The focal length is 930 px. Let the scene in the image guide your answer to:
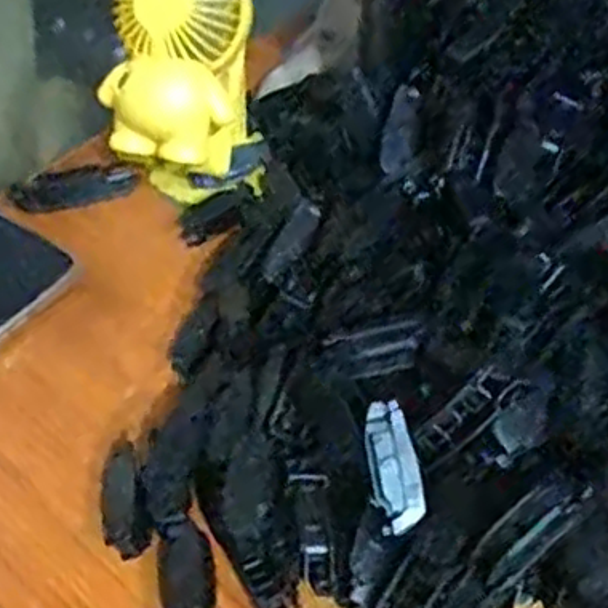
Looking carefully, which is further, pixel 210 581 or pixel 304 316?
pixel 304 316

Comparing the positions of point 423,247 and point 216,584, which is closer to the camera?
point 216,584

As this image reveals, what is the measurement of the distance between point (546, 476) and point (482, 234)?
11.4cm

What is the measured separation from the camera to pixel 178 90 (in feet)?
1.50

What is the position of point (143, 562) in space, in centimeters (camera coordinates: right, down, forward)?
(-6.6, 10.6, 38.0)

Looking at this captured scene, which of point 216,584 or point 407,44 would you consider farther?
point 407,44

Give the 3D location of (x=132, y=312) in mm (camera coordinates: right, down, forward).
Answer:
(-90, 5, 483)

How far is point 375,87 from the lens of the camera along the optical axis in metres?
0.51

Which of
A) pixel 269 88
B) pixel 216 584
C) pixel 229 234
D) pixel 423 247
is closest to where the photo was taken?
pixel 216 584

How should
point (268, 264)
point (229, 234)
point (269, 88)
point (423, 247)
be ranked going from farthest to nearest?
point (269, 88), point (229, 234), point (268, 264), point (423, 247)

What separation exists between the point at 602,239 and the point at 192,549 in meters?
0.22

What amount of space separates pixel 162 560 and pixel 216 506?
32mm

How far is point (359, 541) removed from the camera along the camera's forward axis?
0.36 meters

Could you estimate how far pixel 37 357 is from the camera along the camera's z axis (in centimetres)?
46.2

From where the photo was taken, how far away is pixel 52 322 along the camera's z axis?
0.47m

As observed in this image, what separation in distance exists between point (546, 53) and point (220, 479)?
272 millimetres

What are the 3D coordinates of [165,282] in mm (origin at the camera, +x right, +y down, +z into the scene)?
(-75, -12, 498)

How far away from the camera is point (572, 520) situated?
33.6cm

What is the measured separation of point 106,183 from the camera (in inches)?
21.24

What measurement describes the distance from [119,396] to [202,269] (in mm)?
92

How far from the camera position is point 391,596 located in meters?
0.34

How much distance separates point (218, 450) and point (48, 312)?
0.454 ft

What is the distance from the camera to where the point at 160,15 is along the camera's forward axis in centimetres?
44.7
